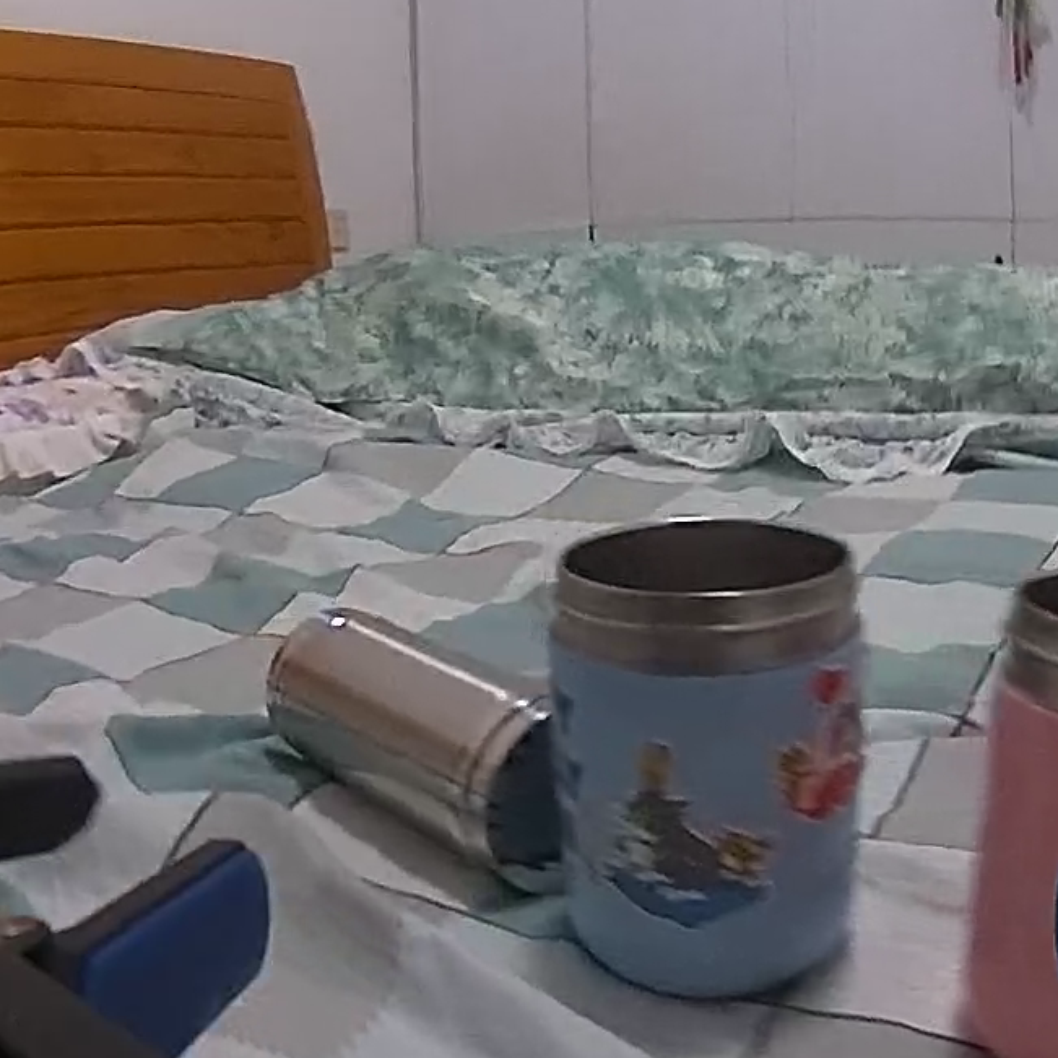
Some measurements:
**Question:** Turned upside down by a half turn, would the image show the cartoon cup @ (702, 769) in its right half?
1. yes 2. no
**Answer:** 2.

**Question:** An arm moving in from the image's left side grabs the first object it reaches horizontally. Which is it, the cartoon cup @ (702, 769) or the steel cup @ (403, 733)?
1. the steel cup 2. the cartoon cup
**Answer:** 1.

